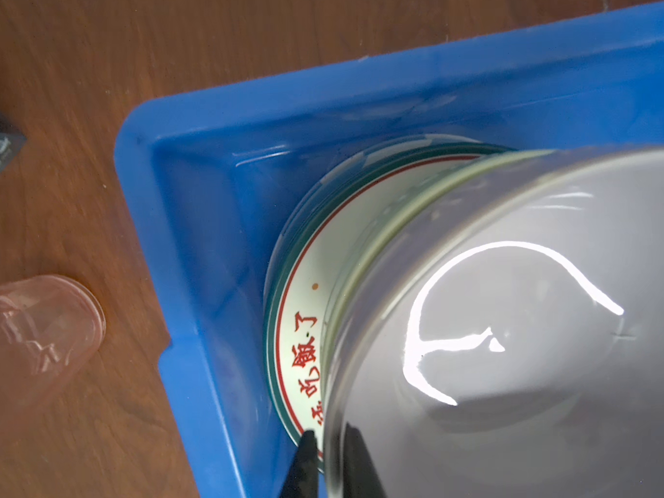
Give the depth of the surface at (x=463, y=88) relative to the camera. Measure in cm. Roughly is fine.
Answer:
12 centimetres
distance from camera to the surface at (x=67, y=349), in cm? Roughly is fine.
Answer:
20 centimetres
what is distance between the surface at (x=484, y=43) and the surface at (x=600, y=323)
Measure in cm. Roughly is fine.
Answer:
10 centimetres
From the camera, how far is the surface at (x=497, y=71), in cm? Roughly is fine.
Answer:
11 centimetres
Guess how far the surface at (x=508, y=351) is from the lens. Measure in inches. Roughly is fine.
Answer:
5 inches
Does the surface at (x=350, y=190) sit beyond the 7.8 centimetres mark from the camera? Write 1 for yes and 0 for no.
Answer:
1
